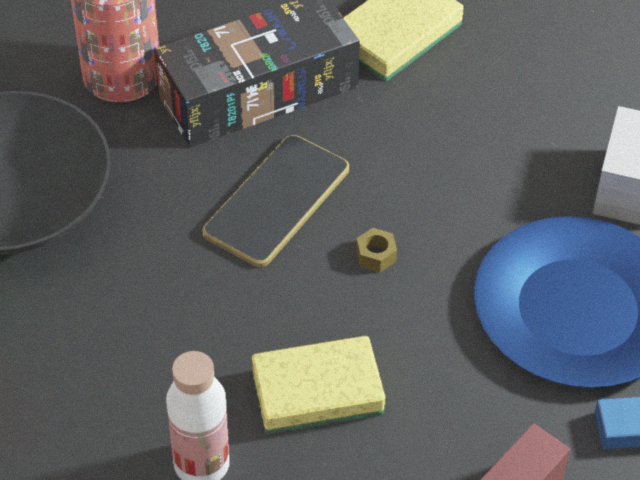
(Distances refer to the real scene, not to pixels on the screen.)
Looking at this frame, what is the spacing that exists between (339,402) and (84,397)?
21.1 cm

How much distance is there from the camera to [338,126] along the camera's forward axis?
151.1 centimetres

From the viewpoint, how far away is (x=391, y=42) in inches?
60.81

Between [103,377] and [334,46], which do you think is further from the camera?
[334,46]

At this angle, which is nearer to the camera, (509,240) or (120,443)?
(120,443)

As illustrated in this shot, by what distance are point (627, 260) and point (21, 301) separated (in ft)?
1.726

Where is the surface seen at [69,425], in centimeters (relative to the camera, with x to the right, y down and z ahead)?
(-20.3, 15.0, 130.3)

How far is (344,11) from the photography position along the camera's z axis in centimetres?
160.8

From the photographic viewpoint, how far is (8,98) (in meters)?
1.471

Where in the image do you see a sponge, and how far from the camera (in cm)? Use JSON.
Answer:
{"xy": [400, 31], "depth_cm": 155.4}

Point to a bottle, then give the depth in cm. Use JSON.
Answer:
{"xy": [197, 419], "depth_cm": 119.5}

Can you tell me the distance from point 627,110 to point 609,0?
0.216m

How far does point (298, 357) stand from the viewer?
1.317m

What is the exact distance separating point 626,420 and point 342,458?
0.230 metres

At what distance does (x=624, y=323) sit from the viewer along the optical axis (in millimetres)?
1368

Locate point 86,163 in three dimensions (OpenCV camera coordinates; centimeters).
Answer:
(-21.1, -6.9, 145.2)

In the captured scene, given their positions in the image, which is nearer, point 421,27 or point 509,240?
point 509,240

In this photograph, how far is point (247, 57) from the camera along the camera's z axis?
1476 mm

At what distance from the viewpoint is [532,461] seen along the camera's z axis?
4.040ft
